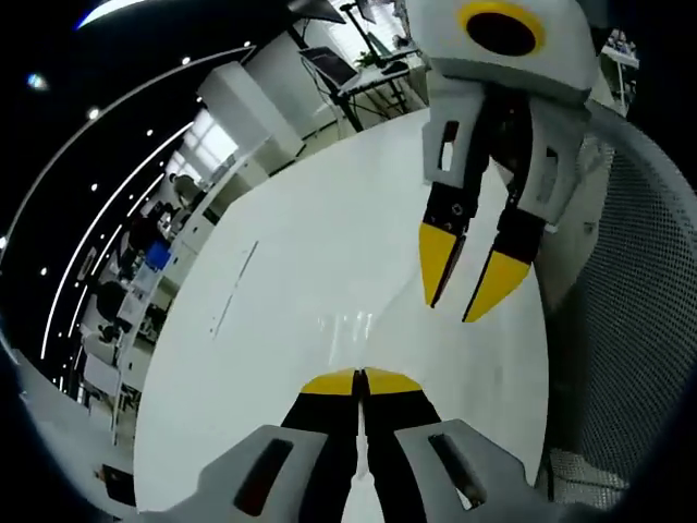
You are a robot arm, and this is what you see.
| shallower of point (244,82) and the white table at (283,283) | the white table at (283,283) |
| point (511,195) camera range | 0.089 m |
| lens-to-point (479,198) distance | 0.289 m |
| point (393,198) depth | 0.390 m |
